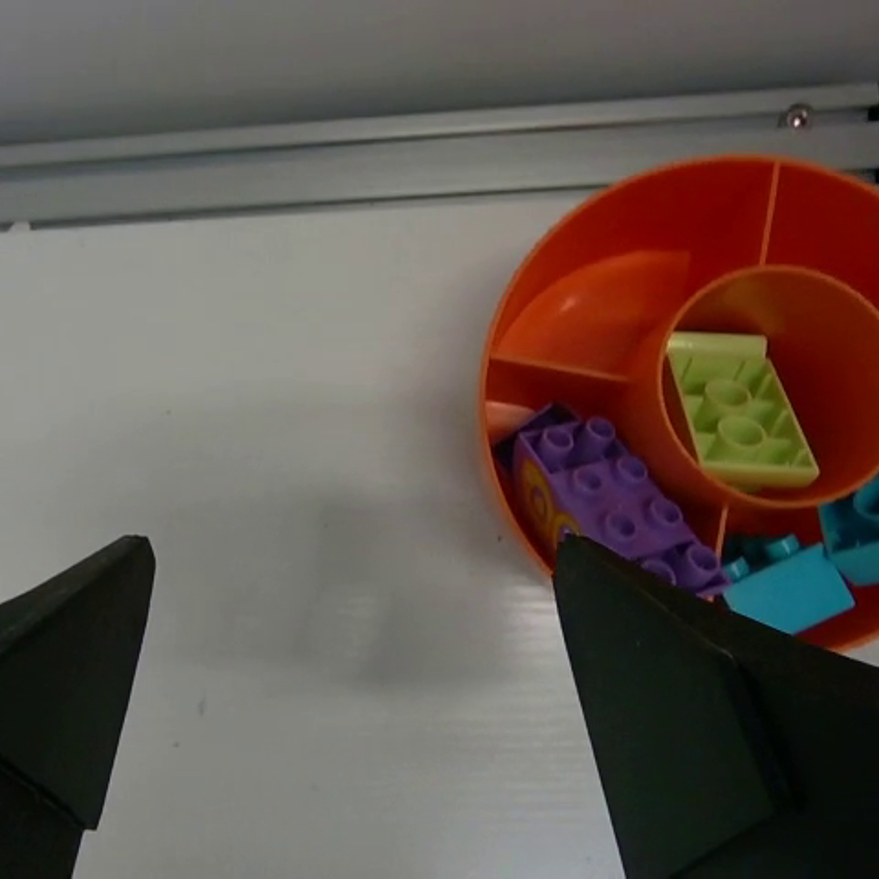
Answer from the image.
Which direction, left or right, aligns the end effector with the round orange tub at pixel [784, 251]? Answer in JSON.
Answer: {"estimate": "right"}
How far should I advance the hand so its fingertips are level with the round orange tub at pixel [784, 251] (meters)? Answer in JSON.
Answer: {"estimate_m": 0.123}
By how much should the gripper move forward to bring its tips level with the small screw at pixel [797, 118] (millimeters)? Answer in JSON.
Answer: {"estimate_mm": 246}
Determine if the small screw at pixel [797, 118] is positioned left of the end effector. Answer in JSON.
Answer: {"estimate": false}
